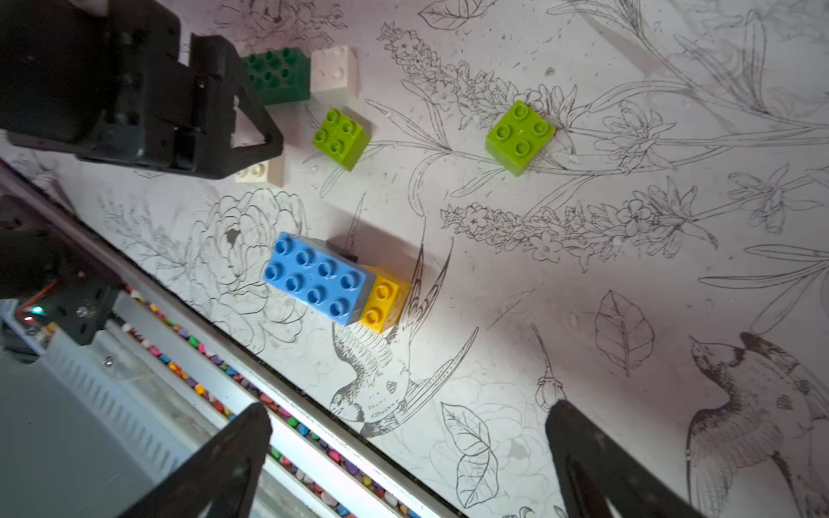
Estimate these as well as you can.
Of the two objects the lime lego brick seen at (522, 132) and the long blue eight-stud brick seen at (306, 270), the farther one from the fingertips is the lime lego brick.
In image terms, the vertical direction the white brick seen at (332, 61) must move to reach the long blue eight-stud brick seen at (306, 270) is down.
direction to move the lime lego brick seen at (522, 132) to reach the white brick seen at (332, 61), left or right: left
